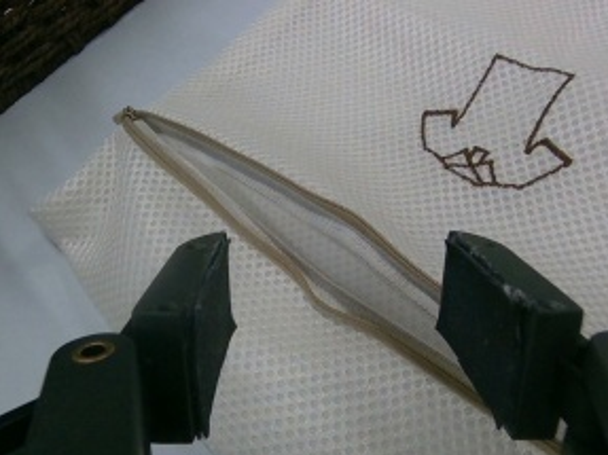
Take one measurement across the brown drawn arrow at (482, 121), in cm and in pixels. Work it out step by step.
Physical size ≈ 4.8 cm
Endpoints: (422, 121), (543, 121)
Apparent size = 543 - 422 = 121 px
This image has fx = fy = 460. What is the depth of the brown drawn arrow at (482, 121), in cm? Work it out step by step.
Depth = focal length × physical size / apparent size = 460 × 4.8 / 121 = 18.2 cm
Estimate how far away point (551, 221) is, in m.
0.169
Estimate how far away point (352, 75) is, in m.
0.224
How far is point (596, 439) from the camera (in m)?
0.066
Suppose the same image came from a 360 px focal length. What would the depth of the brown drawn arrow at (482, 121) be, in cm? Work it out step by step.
Depth = focal length × physical size / apparent size = 360 × 4.8 / 121 = 14.3 cm
